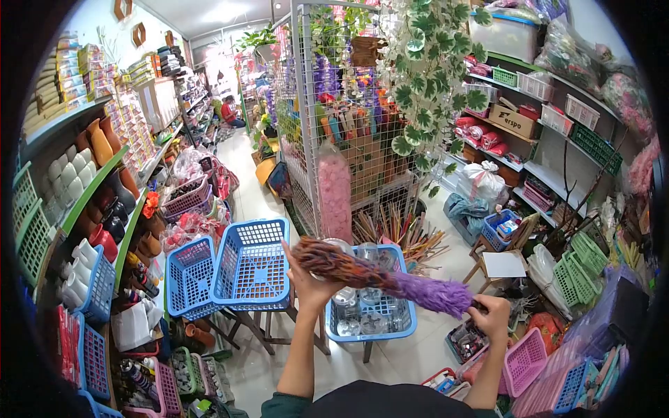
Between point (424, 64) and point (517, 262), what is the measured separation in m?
1.437

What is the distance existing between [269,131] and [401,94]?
75.09 inches

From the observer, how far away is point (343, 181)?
0.972m

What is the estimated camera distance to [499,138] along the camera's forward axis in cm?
179.9

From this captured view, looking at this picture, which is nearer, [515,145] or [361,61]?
[361,61]

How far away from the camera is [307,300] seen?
1.201 feet

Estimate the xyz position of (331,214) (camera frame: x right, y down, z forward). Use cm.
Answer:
(-3.6, 3.3, 102.9)

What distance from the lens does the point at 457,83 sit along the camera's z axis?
0.461m

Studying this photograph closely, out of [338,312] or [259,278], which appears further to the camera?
[259,278]

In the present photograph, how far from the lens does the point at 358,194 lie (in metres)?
1.241

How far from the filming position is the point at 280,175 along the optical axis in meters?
1.790

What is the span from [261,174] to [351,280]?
2.327 metres

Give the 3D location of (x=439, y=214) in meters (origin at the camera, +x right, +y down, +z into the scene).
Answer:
(1.060, 0.080, 2.077)

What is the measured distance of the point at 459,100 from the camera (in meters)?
0.571

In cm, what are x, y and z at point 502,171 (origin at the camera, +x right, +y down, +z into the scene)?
(167.0, -36.4, 168.8)

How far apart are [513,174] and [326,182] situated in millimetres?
1956

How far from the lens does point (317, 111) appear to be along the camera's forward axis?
0.888 meters

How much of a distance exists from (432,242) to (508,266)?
67.7 cm

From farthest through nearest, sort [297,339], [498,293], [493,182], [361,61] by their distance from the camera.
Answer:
[493,182] > [498,293] > [361,61] > [297,339]

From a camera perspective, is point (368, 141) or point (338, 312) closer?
point (338, 312)

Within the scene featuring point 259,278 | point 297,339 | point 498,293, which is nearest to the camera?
point 297,339

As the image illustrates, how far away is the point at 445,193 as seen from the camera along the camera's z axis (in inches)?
87.61

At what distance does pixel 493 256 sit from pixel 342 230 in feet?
3.481
